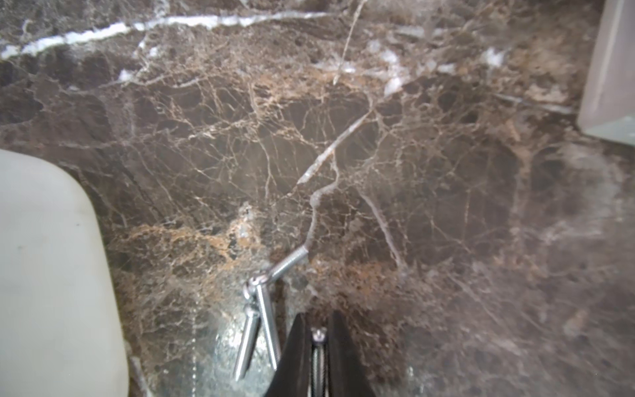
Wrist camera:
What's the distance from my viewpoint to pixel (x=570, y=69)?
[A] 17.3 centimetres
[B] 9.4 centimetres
[B] 9.4 centimetres
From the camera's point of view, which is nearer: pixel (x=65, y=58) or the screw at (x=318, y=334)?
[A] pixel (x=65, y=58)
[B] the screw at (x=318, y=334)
[B] the screw at (x=318, y=334)
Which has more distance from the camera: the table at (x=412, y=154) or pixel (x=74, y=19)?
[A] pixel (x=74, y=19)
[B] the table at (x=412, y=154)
[A] pixel (x=74, y=19)
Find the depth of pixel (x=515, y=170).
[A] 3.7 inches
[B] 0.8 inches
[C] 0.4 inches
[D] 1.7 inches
[A] 3.7 inches
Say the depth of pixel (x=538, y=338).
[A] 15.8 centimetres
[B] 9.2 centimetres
[B] 9.2 centimetres
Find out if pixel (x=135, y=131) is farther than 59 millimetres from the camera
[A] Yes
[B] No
[A] Yes
